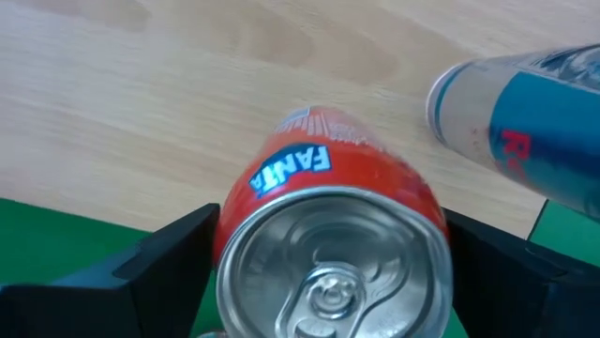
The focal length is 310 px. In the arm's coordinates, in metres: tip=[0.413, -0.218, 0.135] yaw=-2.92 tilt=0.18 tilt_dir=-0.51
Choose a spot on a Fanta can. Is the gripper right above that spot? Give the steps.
Fanta can: pixel (330, 225)
Where the gripper would land: (327, 220)
Gap right in the image ~ 0.002 m
Gap up in the image ~ 0.015 m
Image right, in the arm's axes = (cos(yaw), sin(yaw)) = (cos(-2.92), sin(-2.92)) = (-0.976, -0.220)
Image up, in the arm's axes = (-sin(yaw), cos(yaw)) = (0.220, -0.976)
Move = gap right * image right + gap up * image up = 0.002 * (-0.976, -0.220) + 0.015 * (0.220, -0.976) = (0.001, -0.015) m
New position = tip + move = (0.413, -0.218) + (0.001, -0.015) = (0.414, -0.233) m
Distance to move = sqrt(0.001**2 + (-0.015)**2) = 0.015 m
Lined up (within 0.02 m)? 0.015 < 0.02, so yes
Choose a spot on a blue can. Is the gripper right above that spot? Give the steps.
Blue can: pixel (525, 112)
Where the gripper would land: (327, 220)
Gap right in the image ~ 0.062 m
Gap up in the image ~ 0.039 m
Image right, in the arm's axes = (cos(yaw), sin(yaw)) = (cos(-2.92), sin(-2.92)) = (-0.976, -0.220)
Image up, in the arm's axes = (-sin(yaw), cos(yaw)) = (0.220, -0.976)
Move = gap right * image right + gap up * image up = 0.062 * (-0.976, -0.220) + 0.039 * (0.220, -0.976) = (-0.052, -0.052) m
New position = tip + move = (0.413, -0.218) + (-0.052, -0.052) = (0.361, -0.270) m
Distance to move = sqrt((-0.052)**2 + (-0.052)**2) = 0.074 m
Lined up (within 0.02 m)? 0.074 >= 0.02, so no
